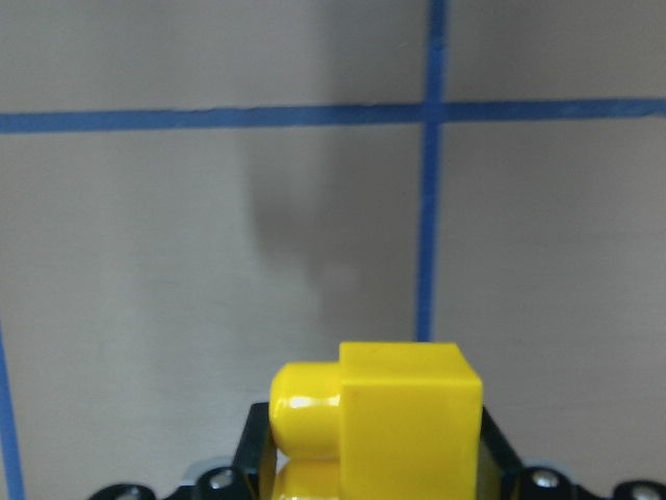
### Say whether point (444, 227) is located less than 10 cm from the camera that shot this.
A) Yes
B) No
B

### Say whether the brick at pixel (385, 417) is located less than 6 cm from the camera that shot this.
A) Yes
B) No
B

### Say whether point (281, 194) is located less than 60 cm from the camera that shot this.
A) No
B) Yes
B

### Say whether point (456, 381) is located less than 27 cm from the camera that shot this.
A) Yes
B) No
A

